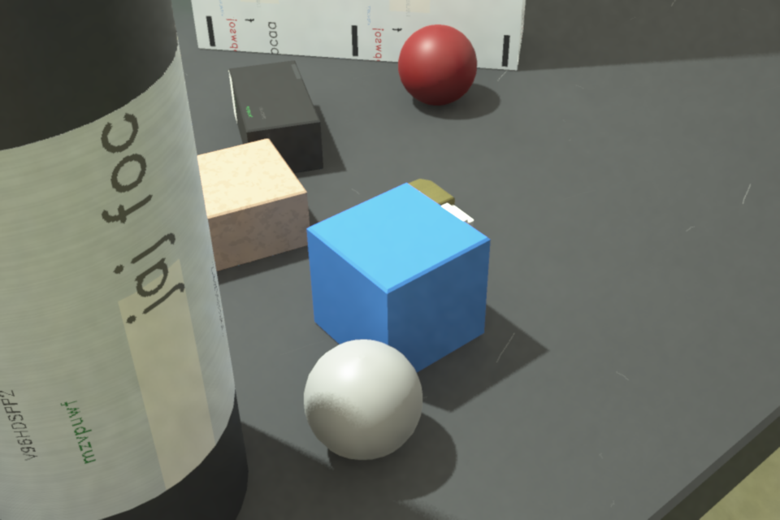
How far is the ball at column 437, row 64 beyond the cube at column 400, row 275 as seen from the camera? 0.161m.
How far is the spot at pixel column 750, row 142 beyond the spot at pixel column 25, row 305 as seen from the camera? 0.272m.
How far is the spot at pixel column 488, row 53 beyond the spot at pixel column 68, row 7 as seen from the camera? 0.362m.
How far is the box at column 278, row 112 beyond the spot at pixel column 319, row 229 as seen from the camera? 0.109m.
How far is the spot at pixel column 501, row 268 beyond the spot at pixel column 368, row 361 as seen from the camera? 0.099m.
